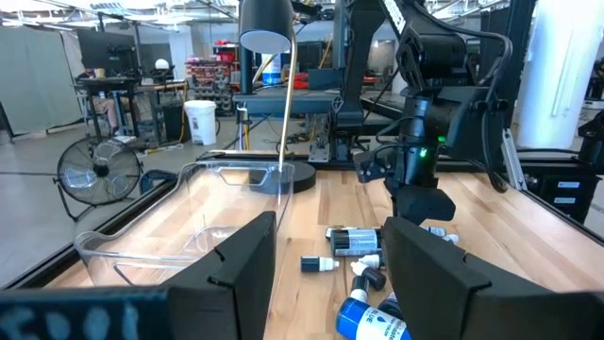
Tell me: the spot at pixel (315, 260) or the spot at pixel (506, 56), which is nearer the camera?
the spot at pixel (506, 56)
What's the depth of the spot at pixel (332, 250) in this frame, in millimetres? Roughly is fine.
414mm
Seen from the camera, which is farther off, the spot at pixel (286, 59) or the spot at pixel (509, 88)?
the spot at pixel (286, 59)
Work out how far the spot at pixel (89, 169) is from the camera's viewpoint. I need it in millimetres. Roughly is fine.
2531mm
Is distance camera to the spot at pixel (202, 196) smaller than 840mm? (Y/N)
Y
How far apart are the spot at pixel (506, 56) and the spot at pixel (509, 88) in real space, point to point, in millimetres? Roughly is fine.
484mm
